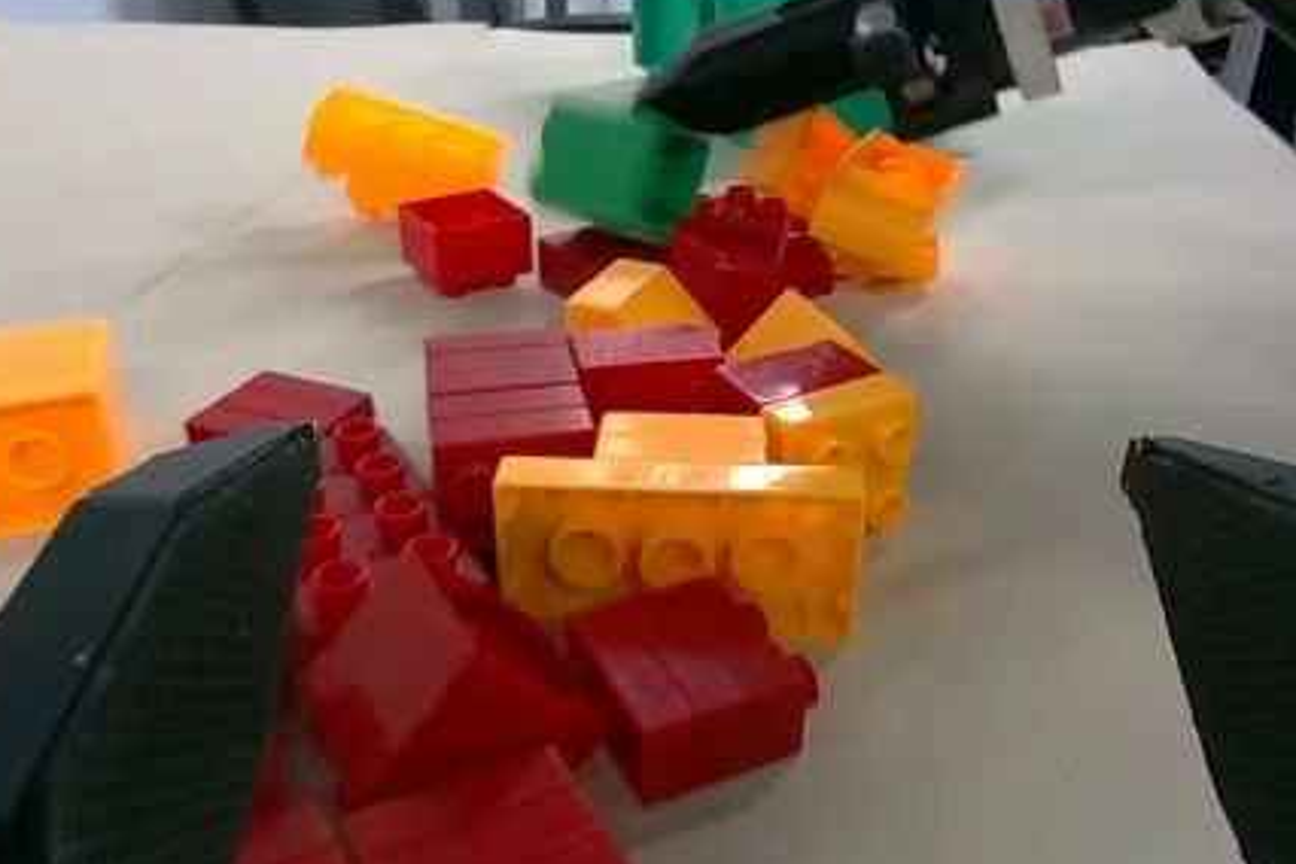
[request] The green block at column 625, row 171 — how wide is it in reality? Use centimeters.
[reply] 3.8cm.
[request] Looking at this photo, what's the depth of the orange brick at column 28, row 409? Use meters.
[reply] 0.243m.
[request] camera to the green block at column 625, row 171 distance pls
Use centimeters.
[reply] 38.0cm.
